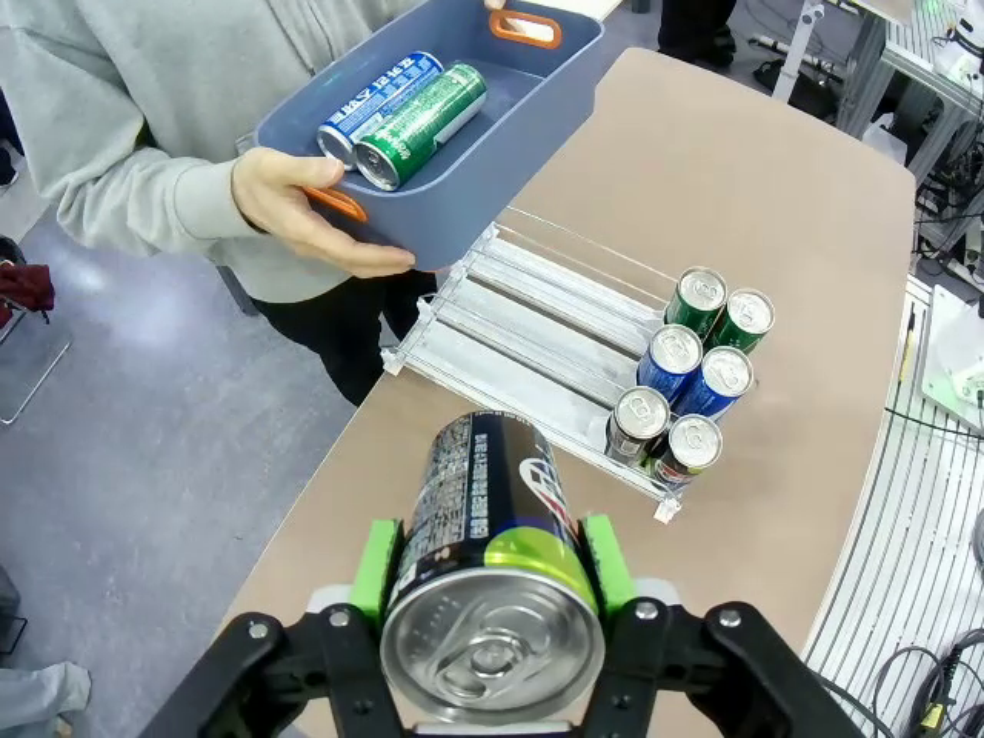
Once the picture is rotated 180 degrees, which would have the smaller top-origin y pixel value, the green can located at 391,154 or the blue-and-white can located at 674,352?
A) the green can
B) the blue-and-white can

B

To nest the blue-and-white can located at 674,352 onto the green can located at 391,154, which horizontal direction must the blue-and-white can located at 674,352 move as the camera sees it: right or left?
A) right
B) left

B

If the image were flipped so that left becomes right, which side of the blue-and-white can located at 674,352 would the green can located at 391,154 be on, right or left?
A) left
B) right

B

